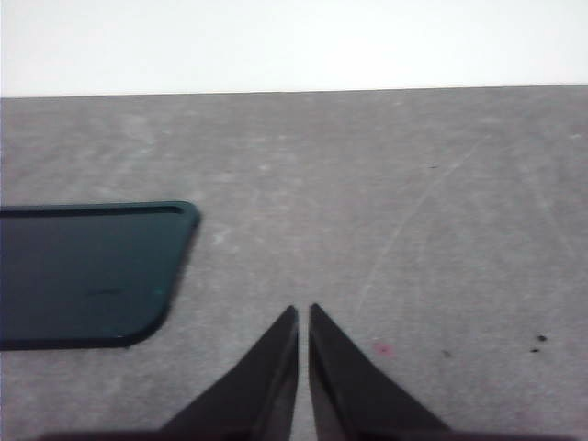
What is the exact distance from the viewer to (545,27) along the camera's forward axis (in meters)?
0.63

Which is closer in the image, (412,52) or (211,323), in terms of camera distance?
(211,323)

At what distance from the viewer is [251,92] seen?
0.69 metres

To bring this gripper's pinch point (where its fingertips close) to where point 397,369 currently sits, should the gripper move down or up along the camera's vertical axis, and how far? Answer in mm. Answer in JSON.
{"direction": "down", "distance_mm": 58}

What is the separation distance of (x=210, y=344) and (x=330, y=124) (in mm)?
383

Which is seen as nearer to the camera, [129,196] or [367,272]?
[367,272]

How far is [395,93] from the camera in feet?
2.21

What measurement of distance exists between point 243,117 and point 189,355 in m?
0.41

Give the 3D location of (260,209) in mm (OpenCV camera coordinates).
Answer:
(-39, -10, 390)

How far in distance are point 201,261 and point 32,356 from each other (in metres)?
0.12

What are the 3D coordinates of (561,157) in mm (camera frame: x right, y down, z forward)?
(291, -69, 466)

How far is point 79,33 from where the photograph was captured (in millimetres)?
649

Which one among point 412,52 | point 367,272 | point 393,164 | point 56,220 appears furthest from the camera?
point 412,52

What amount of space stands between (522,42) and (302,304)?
0.60 meters

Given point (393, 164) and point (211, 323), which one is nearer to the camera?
point (211, 323)

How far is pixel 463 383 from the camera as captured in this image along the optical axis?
0.762 feet

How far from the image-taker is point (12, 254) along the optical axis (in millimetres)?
334

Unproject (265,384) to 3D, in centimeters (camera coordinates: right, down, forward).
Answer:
(-0.7, 3.2, 8.0)

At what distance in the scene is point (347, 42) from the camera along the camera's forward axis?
25.64 inches

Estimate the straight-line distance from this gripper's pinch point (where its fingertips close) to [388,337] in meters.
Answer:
0.15

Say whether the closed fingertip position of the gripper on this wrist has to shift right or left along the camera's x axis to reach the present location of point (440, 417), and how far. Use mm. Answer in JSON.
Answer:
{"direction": "right", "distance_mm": 71}

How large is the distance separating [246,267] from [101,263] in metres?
0.11

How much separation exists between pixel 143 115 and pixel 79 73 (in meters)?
0.17

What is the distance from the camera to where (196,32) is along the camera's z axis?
0.65m

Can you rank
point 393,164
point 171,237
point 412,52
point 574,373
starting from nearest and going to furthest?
1. point 574,373
2. point 171,237
3. point 393,164
4. point 412,52

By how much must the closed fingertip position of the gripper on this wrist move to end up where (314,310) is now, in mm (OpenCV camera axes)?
(3, -3, -4)

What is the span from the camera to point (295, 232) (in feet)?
1.17
